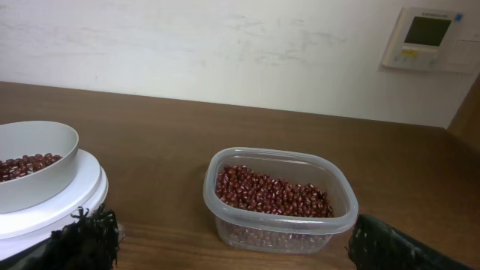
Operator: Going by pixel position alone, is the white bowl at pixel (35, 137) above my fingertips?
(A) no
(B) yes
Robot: B
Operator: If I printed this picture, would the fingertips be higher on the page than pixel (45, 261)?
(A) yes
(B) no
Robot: A
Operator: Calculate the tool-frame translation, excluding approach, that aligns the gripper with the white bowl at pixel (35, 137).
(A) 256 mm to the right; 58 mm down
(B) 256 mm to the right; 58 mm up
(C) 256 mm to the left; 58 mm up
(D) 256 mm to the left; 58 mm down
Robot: D
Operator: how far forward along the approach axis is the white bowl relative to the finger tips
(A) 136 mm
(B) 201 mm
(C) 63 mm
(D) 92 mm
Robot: B
